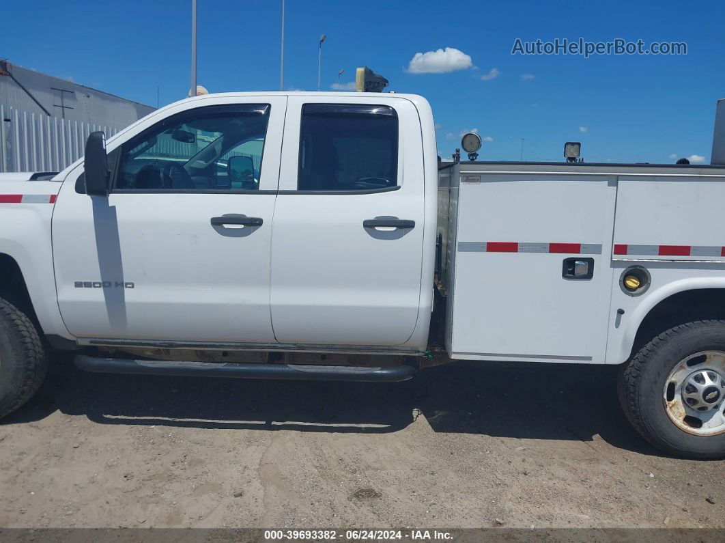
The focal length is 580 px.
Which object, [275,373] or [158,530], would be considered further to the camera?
[275,373]

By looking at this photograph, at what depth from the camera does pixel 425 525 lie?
297 cm

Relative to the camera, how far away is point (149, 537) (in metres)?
2.83

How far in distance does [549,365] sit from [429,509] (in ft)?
5.66

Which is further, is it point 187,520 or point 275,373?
point 275,373

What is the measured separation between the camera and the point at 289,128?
3.63 m

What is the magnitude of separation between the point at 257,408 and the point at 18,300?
178cm

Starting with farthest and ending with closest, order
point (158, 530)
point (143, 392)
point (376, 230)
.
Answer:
point (143, 392), point (376, 230), point (158, 530)

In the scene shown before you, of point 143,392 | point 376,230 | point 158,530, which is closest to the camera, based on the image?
point 158,530

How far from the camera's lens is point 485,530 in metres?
2.95

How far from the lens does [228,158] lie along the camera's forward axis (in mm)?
3771

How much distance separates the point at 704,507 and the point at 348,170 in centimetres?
281

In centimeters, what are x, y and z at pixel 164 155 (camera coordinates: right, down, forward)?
(-129, -76, 376)

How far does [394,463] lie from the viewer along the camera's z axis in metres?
3.60

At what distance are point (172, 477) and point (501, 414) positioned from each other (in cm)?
237

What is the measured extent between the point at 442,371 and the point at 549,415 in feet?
3.41

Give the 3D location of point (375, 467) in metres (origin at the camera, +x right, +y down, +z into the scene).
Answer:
(0.08, 1.20, 3.54)

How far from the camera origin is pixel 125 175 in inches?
144

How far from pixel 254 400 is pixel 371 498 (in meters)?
1.55

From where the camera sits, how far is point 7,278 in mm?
3895

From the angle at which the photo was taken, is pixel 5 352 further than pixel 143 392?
No

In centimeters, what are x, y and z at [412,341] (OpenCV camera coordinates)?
(31, 43, 360)

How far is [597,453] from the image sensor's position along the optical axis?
3.80m
